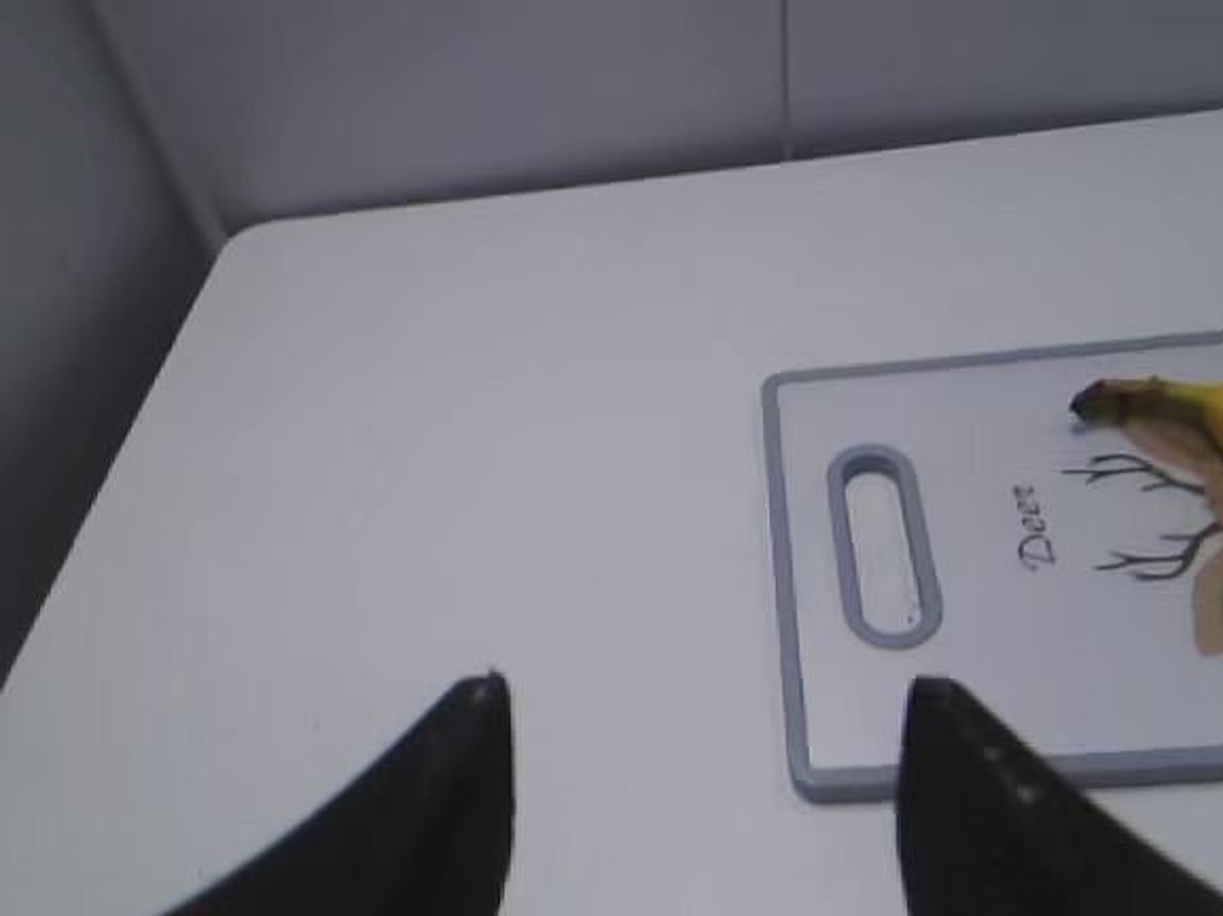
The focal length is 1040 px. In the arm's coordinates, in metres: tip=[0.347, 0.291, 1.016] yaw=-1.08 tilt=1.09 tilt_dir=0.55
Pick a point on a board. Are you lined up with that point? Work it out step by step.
Board: at (804, 639)
Spot straight below the gripper: below the image
Offset right in the image ≈ 0.019 m
Offset up in the image ≈ 0.178 m
Image right, in the arm's axes = (cos(yaw), sin(yaw)) = (cos(-1.08), sin(-1.08)) = (0.471, -0.882)
Image up, in the arm's axes = (-sin(yaw), cos(yaw)) = (0.882, 0.471)
Move = offset right · image right + offset up · image up = 0.019 · (0.471, -0.882) + 0.178 · (0.882, 0.471) = (0.166, 0.067) m
Goal = tip + move = (0.347, 0.291) + (0.166, 0.067) = (0.513, 0.358) m
Distance to move = √(0.166² + 0.067²) = 0.179 m
Lined up (within 0.02 m)? 0.179 ≥ 0.02, so no
